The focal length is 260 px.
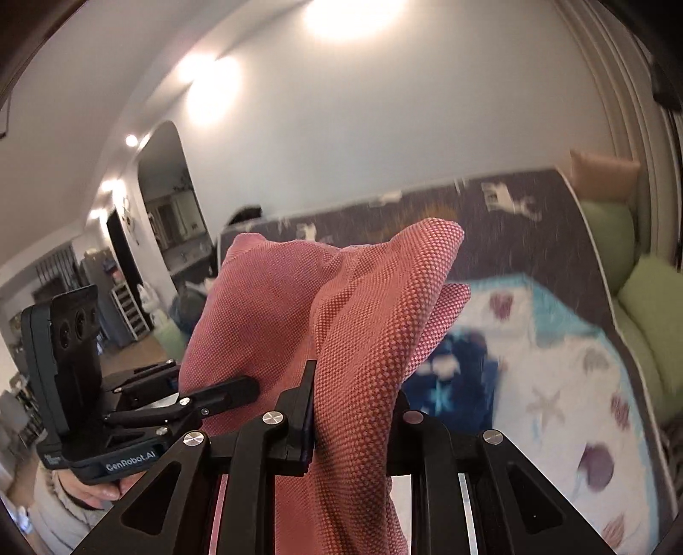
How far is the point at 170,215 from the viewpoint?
305.2cm

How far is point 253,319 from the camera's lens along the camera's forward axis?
0.507ft

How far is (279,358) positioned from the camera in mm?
155

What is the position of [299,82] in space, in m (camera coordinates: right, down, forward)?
(-0.246, -1.212, 1.077)

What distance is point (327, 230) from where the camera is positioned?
4.223ft

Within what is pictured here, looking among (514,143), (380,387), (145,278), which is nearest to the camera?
(380,387)

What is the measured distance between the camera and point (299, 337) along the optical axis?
157 millimetres

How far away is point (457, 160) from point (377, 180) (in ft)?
1.379

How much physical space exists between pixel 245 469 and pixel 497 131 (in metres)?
1.370

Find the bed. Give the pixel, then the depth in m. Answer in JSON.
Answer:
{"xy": [555, 384], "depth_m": 0.445}

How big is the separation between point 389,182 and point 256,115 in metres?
0.931

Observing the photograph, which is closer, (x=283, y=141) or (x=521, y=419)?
(x=521, y=419)

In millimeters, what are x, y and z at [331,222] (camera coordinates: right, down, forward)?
(-62, -394, 1293)

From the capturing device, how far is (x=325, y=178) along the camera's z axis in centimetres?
131.6

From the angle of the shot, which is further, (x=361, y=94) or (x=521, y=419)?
(x=361, y=94)

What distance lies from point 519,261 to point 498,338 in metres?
0.321

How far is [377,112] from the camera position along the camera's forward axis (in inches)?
41.61

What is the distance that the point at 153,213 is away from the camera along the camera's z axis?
2758mm
